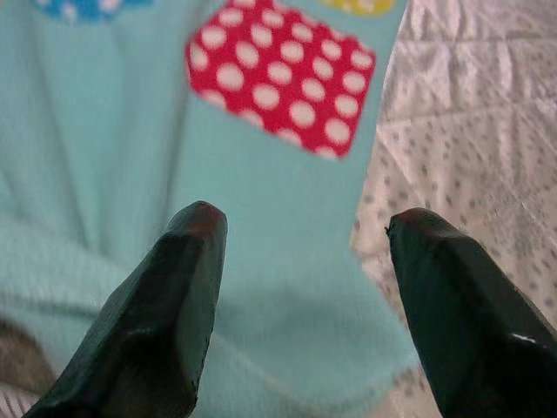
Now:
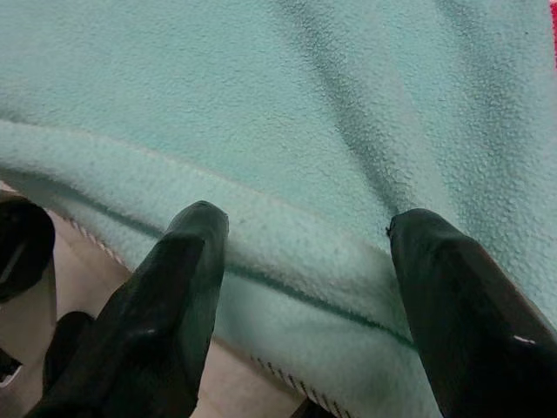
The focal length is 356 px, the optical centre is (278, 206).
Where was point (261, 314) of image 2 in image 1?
out of view
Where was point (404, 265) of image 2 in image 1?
on the gripper
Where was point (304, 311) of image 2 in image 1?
out of view
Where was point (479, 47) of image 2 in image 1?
[122, 64]
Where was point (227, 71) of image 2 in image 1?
out of view
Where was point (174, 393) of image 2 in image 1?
on the gripper
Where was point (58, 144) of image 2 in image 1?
out of view
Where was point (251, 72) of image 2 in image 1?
out of view
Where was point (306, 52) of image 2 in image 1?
out of view
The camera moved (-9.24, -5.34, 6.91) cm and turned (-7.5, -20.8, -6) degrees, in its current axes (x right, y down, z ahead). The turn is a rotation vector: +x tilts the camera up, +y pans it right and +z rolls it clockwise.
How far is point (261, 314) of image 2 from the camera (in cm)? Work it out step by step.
Same point in image 1: out of view, so can't triangulate
Depth ≈ 11.1 cm
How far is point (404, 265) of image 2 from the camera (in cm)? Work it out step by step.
Same point in image 1: it moves with the camera, so can't triangulate
Depth ≈ 9.0 cm
